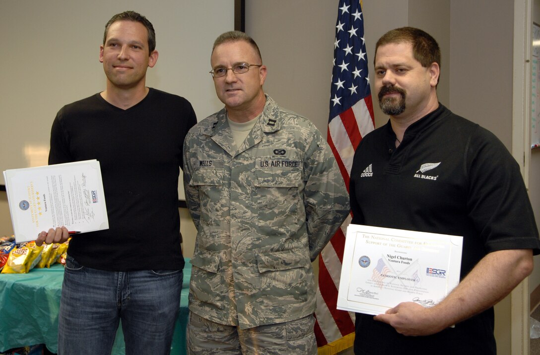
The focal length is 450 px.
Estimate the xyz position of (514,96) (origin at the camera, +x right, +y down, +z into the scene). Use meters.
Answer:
(1.37, -0.45, 2.52)

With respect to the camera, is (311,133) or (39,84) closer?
(311,133)

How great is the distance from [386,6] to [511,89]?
0.86 metres

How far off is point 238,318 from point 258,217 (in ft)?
1.16

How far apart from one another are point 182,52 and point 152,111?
1.41 m

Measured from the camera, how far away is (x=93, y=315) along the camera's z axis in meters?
1.65

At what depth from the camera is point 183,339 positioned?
213 centimetres

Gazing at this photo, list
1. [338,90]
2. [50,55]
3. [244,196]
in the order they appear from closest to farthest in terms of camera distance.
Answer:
1. [244,196]
2. [338,90]
3. [50,55]

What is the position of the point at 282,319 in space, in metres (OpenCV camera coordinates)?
(0.04, 0.49, 1.56)

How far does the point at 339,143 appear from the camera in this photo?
7.90 ft

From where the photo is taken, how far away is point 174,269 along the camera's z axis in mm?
1716

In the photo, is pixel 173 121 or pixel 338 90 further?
pixel 338 90

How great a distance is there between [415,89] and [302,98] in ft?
4.93

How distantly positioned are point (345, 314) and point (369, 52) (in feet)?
4.69

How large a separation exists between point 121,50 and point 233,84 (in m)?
0.45

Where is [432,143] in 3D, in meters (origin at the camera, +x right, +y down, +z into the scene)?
(0.47, -0.10, 1.30)

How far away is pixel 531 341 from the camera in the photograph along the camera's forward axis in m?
3.40

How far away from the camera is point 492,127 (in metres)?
2.63

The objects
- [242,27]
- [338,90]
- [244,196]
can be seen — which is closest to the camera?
[244,196]

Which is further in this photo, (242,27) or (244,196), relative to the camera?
(242,27)

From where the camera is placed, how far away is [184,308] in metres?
2.07

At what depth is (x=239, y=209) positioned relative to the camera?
1607mm

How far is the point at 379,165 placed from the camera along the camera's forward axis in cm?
140
